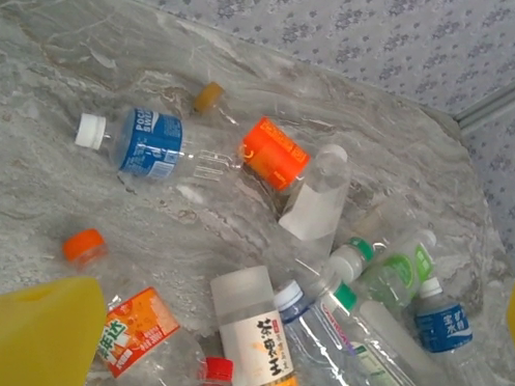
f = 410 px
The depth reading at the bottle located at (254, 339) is 35.7 cm.
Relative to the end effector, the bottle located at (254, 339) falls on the left.
